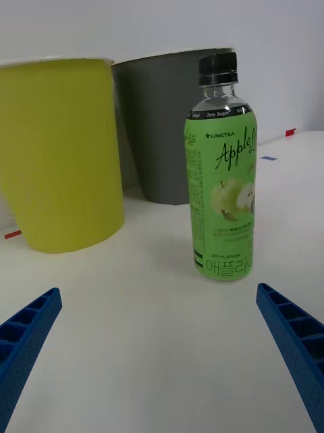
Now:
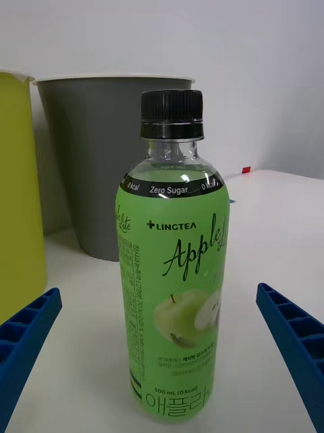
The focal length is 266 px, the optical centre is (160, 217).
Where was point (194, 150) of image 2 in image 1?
[232, 90]
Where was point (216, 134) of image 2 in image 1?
[258, 99]
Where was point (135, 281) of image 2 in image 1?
[198, 177]
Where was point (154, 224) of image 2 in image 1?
[209, 135]
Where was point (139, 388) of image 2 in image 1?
[201, 259]
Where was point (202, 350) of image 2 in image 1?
[242, 225]
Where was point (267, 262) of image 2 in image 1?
[302, 200]
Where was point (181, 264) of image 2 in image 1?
[226, 160]
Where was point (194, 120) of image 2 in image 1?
[232, 70]
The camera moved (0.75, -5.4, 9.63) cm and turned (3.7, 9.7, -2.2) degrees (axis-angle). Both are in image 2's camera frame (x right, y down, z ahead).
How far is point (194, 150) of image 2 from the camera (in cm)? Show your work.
In image 1: (232, 90)
Lens distortion: small
Without the rotation = (232, 90) rotated by (-3.7, -9.7, 2.2) degrees = (188, 116)
Disparity in y = 116 − 150 = -34 px
Pixels from centre = 116 − 217 = -101 px
Depth = (focal length × move down − pixels from centre × move ahead) / disparity = (266 × (-5.4) − (-101) × 9.63) / (-34) = (-1436.4 − (-972.63)) / (-34) = -463.77 / (-34) = 13.6 cm
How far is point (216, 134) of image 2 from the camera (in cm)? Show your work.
In image 1: (258, 99)
Lens distortion: small
Without the rotation = (258, 99) rotated by (-3.7, -9.7, 2.2) degrees = (211, 127)
Disparity in y = 127 − 134 = -7 px, too small to triangulate
Depth ≈ 67.3 cm
